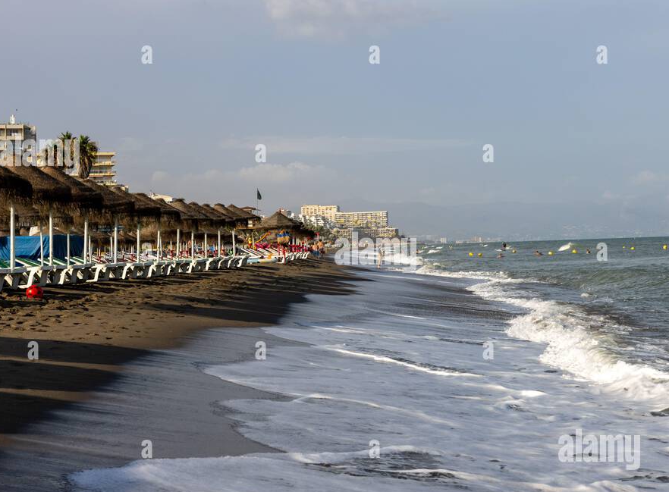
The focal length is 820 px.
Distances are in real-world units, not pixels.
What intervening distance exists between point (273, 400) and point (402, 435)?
1.58m

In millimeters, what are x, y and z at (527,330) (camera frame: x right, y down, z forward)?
(3995, 1756, 16816)

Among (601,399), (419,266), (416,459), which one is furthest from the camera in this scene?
(419,266)

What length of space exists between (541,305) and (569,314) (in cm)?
358

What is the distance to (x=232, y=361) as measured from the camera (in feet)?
33.2

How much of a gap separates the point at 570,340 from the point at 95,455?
10909mm

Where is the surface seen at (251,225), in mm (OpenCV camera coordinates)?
(-5419, -1319, 54448)

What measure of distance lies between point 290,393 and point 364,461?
2549mm

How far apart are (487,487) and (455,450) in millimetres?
988

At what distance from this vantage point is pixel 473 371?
1065cm

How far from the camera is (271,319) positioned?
16388 mm

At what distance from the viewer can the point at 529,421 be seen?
7666 mm

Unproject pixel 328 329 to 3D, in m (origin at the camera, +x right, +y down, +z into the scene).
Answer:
(-0.10, 1.54, 15.13)

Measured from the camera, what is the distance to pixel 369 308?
21.1 metres

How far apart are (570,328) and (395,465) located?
11767 mm

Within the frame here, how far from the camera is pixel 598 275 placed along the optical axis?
41635mm

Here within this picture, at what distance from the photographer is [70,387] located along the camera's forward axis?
24.1 feet

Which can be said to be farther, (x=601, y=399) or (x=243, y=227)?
(x=243, y=227)

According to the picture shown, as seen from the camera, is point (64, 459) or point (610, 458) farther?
point (610, 458)

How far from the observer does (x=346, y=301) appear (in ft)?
77.5

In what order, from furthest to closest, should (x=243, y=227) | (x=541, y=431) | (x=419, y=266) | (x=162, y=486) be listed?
(x=419, y=266), (x=243, y=227), (x=541, y=431), (x=162, y=486)

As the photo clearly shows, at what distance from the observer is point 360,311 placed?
2016cm

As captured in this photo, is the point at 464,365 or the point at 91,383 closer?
the point at 91,383
